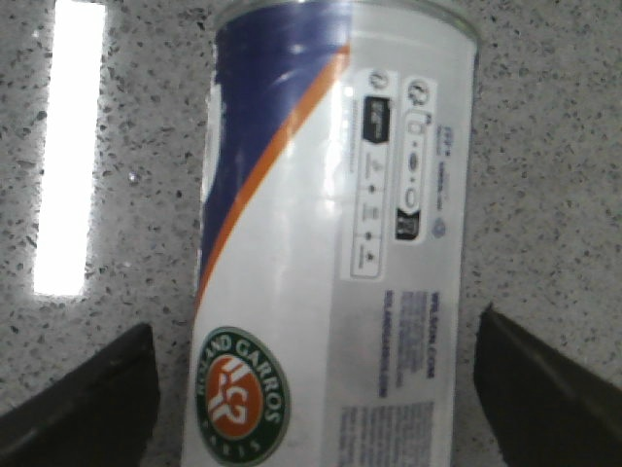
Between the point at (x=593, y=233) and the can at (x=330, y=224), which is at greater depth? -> point at (x=593, y=233)
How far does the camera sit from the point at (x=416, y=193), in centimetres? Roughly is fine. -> 10
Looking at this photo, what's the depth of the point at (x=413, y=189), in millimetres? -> 100
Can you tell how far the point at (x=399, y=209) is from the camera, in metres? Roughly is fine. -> 0.10
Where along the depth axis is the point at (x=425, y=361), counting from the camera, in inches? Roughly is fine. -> 4
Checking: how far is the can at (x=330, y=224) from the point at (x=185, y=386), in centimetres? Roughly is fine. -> 9
